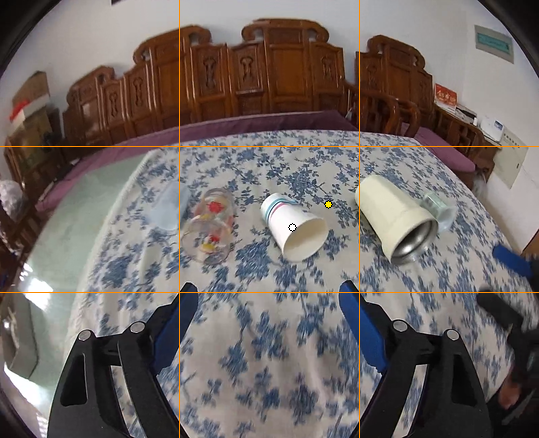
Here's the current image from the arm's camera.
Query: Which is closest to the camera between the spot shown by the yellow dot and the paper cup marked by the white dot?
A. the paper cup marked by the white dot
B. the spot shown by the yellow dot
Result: A
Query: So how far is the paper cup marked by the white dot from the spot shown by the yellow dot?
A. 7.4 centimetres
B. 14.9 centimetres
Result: B
